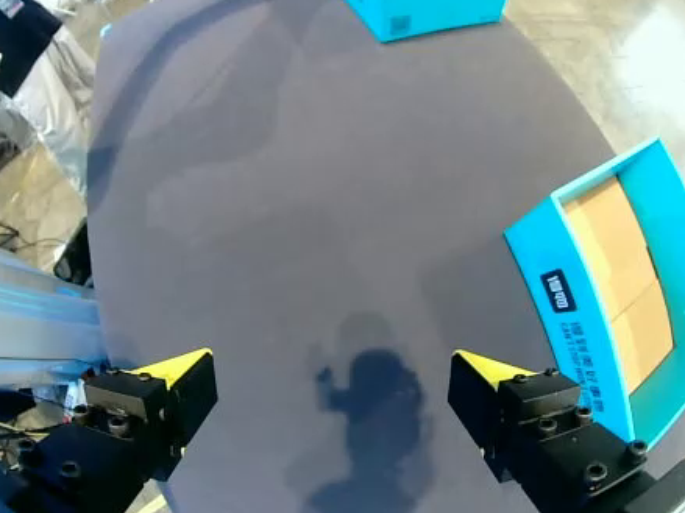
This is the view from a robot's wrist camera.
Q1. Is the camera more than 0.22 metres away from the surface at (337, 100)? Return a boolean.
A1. true

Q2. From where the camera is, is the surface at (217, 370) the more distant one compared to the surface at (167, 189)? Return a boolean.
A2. false

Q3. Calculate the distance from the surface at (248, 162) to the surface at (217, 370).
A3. 0.314 metres

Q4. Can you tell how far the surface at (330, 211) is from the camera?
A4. 0.456 metres

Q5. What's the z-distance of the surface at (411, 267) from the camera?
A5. 0.433 metres

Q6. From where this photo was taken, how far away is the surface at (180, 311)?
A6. 0.437 metres

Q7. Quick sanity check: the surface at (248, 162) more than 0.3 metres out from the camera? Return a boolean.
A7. true

